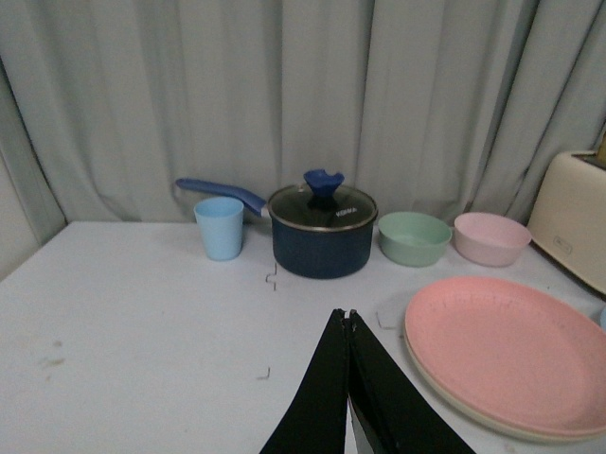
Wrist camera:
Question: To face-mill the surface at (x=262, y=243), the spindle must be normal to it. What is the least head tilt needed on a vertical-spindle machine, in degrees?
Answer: 0 deg.

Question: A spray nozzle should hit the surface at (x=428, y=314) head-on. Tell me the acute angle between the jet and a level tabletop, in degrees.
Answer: 61 deg.

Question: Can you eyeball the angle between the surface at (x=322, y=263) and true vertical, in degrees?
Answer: 6 deg.

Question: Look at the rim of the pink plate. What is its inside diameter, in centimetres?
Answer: 22.7 cm.

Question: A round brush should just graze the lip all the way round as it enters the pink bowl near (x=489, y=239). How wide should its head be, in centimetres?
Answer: 10.9 cm.

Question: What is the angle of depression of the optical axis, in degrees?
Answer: 28 deg.

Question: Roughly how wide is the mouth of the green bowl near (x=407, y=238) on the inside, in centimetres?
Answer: 10.9 cm.

